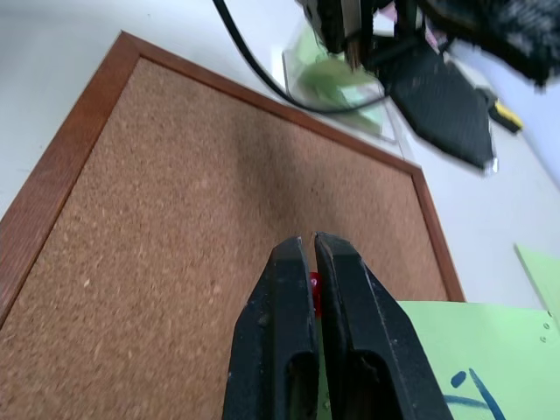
Prompt: Compute the depth of point (124, 70) in camera coordinates. Use cm. Answer in JSON.
Response: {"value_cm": 22.1}

Prompt: Work out how far point (124, 70) is from point (451, 371). Use cm. Answer in JSON.
Response: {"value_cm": 23.7}

Prompt: Tell me how far into the scene point (451, 371) sits, measured from the camera. Use cm. Answer in JSON.
Response: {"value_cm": 10.2}

